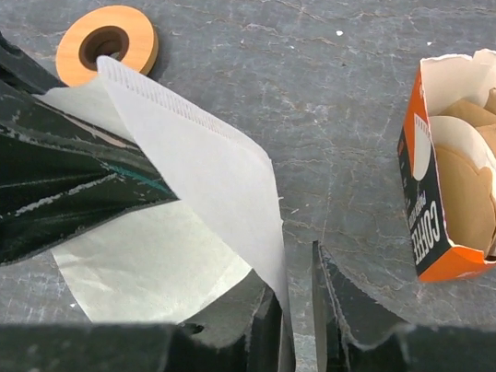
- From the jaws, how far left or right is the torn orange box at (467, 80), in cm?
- 12.6cm to the right
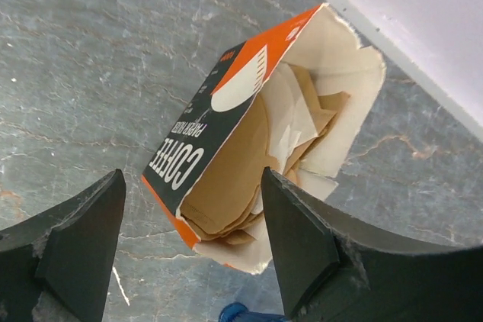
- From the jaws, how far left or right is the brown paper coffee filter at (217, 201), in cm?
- 1.4cm to the right
